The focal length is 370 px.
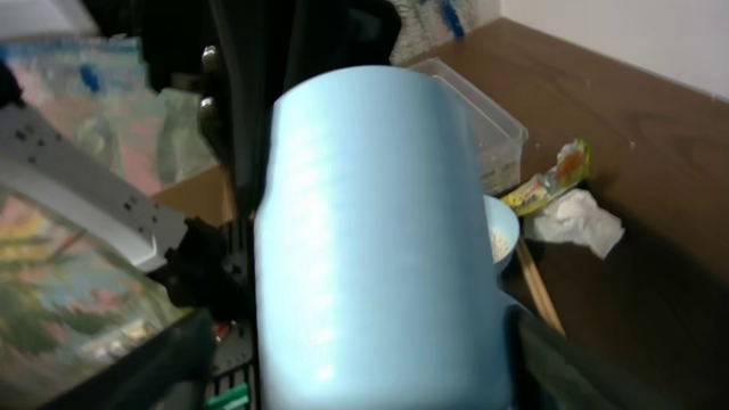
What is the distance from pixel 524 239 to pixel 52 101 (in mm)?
980

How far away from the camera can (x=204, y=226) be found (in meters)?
0.472

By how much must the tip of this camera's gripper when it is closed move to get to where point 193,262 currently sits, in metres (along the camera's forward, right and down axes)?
(0.339, -0.198, 0.036)

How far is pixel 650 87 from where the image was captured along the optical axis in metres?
0.591

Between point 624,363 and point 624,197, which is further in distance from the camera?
point 624,197

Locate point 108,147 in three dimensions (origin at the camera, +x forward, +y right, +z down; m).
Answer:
(0.891, -0.613, -0.134)

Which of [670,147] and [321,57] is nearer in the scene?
[321,57]

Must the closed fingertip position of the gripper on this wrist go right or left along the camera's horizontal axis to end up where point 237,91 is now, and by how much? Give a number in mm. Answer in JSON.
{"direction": "left", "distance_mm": 35}

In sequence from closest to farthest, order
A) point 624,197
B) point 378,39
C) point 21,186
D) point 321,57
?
point 321,57, point 378,39, point 21,186, point 624,197

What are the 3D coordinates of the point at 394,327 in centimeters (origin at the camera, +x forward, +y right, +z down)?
(6.9, 0.6, 2.3)

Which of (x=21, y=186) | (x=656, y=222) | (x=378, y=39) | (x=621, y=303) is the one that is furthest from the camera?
(x=656, y=222)

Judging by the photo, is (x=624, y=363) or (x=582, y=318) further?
(x=582, y=318)

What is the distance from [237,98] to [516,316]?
0.308ft

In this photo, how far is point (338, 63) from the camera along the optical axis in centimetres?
12.3

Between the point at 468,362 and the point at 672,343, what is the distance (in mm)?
394

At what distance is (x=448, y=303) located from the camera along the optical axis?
0.073 m

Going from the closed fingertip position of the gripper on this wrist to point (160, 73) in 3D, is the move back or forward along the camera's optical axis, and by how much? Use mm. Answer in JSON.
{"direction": "forward", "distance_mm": 63}

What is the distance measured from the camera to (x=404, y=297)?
7.2 centimetres

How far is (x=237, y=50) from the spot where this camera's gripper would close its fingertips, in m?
0.088

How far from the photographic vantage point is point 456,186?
0.088 meters

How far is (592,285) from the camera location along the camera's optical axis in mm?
400

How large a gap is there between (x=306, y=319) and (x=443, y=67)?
667 millimetres

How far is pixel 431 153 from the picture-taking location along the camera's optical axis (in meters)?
0.089

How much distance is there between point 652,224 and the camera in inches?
16.87

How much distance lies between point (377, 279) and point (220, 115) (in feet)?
0.339

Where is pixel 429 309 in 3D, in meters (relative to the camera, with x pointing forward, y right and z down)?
(0.071, 0.013, 0.021)

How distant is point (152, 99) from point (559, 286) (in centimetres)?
90.3
